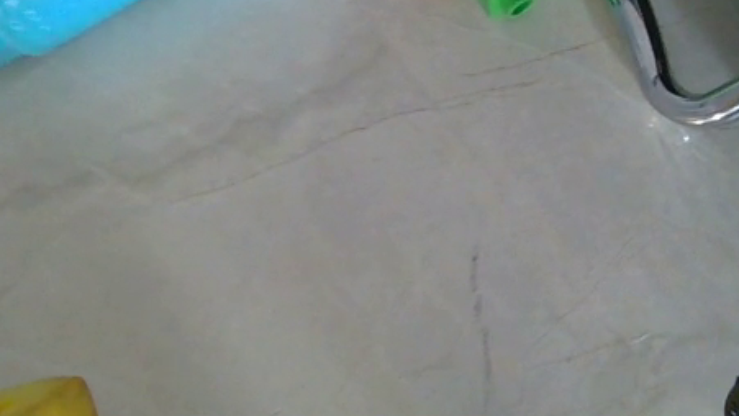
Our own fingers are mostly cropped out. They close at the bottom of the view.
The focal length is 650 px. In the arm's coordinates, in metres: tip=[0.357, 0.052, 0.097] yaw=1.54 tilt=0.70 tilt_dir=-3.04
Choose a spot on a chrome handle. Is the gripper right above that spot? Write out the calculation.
Chrome handle: at (669, 85)
Where the gripper would land: (449, 369)
Gap right in the image: about 0.063 m
Gap up in the image: about 0.075 m
Image right, in the arm's axes = (cos(yaw), sin(yaw)) = (cos(1.54), sin(1.54)) = (0.031, 1.000)
Image up, in the arm's axes = (-sin(yaw), cos(yaw)) = (-1.000, 0.031)
Move = gap right * image right + gap up * image up = 0.063 * (0.031, 1.000) + 0.075 * (-1.000, 0.031) = (-0.073, 0.065) m
Goal = tip + move = (0.357, 0.052) + (-0.073, 0.065) = (0.284, 0.117) m
Distance to move = sqrt((-0.073)^2 + 0.065^2) = 0.098 m
Lined up (within 0.02 m)? 0.098 >= 0.02, so no
